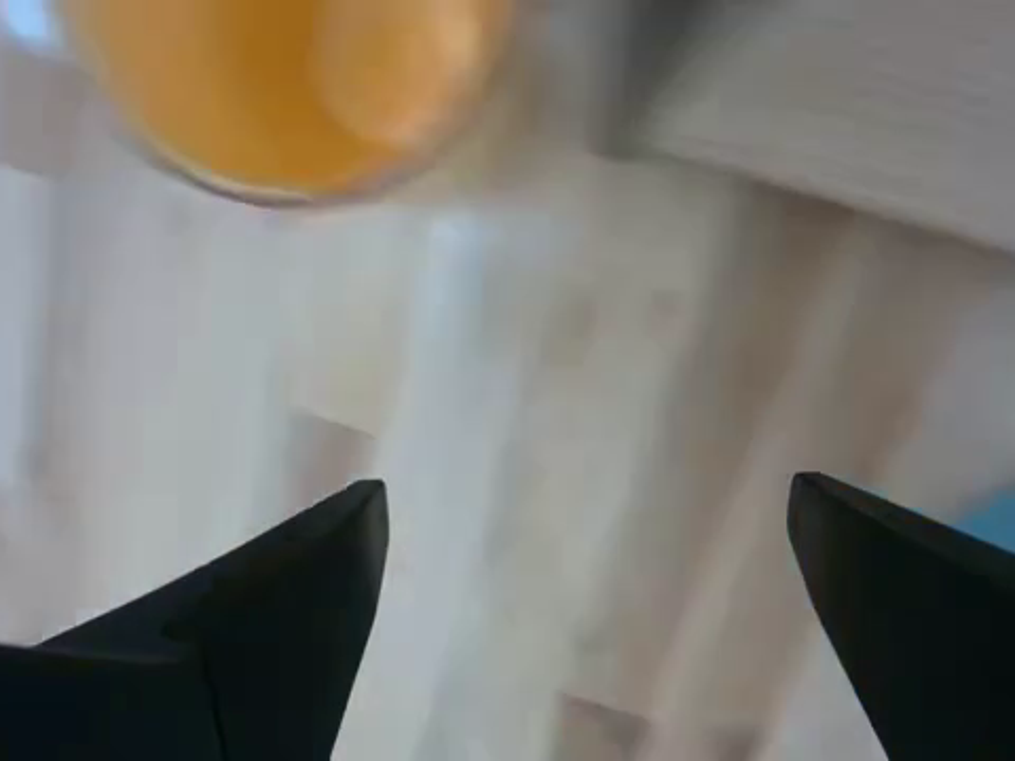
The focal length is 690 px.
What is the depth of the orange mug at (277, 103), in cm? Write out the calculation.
Actual size ≈ 6.7 cm
Edges: (113, 103), (474, 103)
Apparent size = 474 - 113 = 361 px
Distance = focal length · actual size / apparent size = 690 · 6.7 / 361 = 12.8 cm
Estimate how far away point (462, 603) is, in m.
0.260
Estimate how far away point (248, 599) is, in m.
0.067
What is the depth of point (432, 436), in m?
0.245
